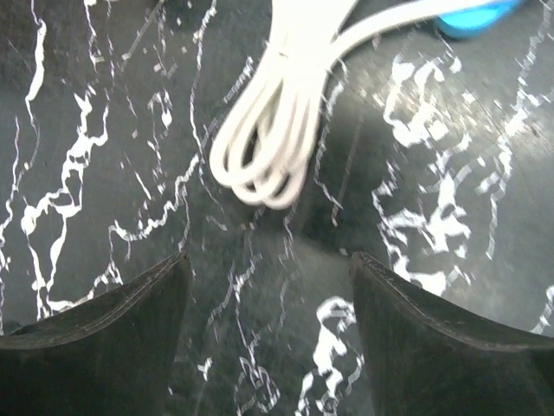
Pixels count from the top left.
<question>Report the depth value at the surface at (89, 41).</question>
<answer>Measured from the camera, the surface at (89, 41) is 0.220 metres away.</answer>
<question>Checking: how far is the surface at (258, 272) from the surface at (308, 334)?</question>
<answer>Taking depth into account, the surface at (258, 272) and the surface at (308, 334) are 0.049 metres apart.</answer>
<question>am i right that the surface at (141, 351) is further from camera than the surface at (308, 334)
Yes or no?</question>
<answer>No.</answer>
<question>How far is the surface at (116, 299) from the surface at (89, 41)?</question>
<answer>Going straight from the surface at (116, 299) to the surface at (89, 41) covers 0.189 metres.</answer>
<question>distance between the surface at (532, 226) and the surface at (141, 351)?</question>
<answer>Measured in 3D, the distance from the surface at (532, 226) to the surface at (141, 351) is 0.187 metres.</answer>
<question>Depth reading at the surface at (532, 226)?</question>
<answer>The photo places the surface at (532, 226) at a depth of 0.185 metres.</answer>
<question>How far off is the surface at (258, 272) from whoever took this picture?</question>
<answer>The surface at (258, 272) appears at a camera distance of 0.226 metres.</answer>
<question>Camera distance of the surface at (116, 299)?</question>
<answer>The estimated depth of the surface at (116, 299) from the camera is 0.094 metres.</answer>
